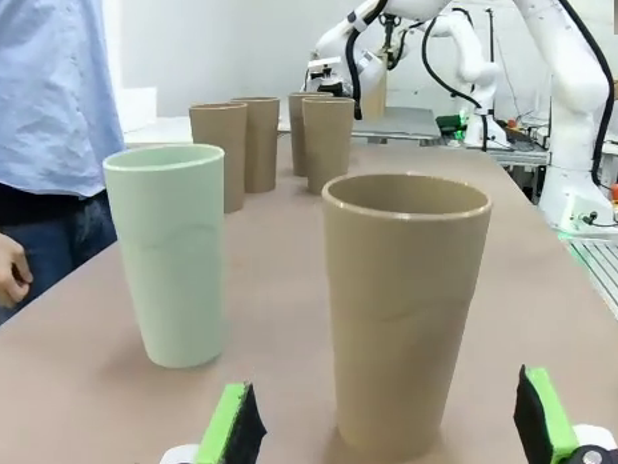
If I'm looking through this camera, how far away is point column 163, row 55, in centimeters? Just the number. 240.1
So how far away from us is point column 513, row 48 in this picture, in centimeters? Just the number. 322.9
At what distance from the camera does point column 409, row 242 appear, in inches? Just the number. 8.3
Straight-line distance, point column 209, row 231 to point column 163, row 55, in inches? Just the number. 93.5
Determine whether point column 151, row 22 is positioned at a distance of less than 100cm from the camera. Nope.
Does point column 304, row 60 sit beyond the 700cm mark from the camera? Nope.
